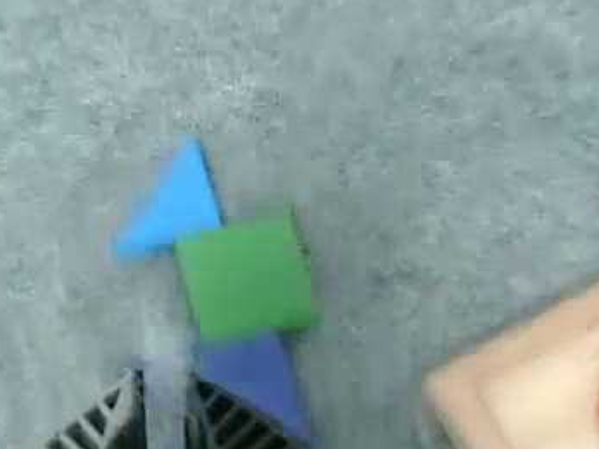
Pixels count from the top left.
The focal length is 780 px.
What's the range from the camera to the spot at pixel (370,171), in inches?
10.2 in
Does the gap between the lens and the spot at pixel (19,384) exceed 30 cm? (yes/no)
no
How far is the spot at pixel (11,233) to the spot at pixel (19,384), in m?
0.050 m
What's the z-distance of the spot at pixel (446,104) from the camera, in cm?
27.0 cm
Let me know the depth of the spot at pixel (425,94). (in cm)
27.2 cm
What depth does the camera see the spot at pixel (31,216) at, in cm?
24.7 cm
